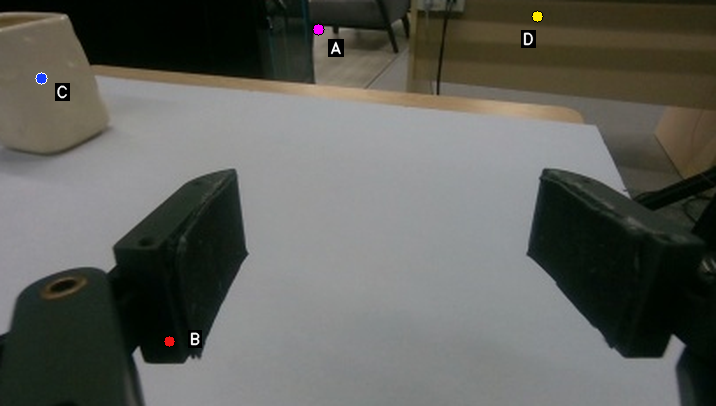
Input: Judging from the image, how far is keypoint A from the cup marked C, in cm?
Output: 416cm
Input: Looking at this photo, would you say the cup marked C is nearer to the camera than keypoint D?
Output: yep
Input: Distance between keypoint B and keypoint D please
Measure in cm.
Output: 160cm
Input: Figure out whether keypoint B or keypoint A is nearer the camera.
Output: keypoint B
